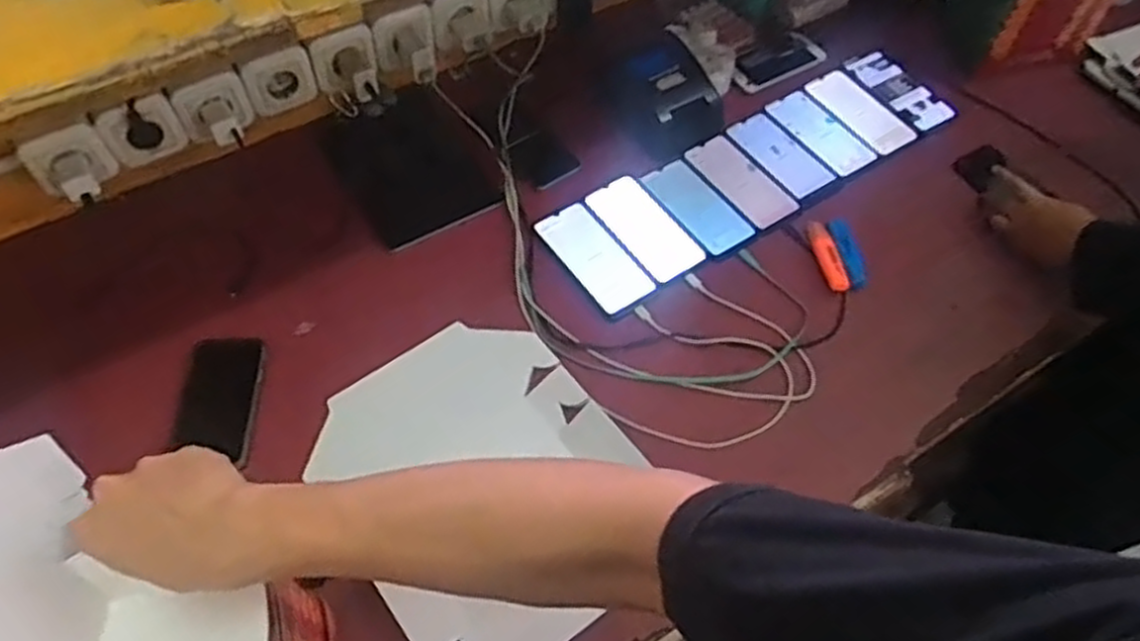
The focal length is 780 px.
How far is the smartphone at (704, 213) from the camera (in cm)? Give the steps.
Opposite edges: (663, 167), (737, 245)
Physical span across the view ≈ 13.7 cm
Span in pixels = √((737 − 663)² + (245 − 167)²) = 108 px
Depth = focal length × physical span / span in pixels = 780 × 13.7 / 108 = 98.9 cm
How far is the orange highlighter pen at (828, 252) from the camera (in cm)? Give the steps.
Opposite edges: (812, 221), (843, 292)
Physical span across the view ≈ 9.4 cm
Span in pixels = √((843 − 812)² + (292 − 221)²) = 77 px
Depth = focal length × physical span / span in pixels = 780 × 9.4 / 77 = 95.2 cm
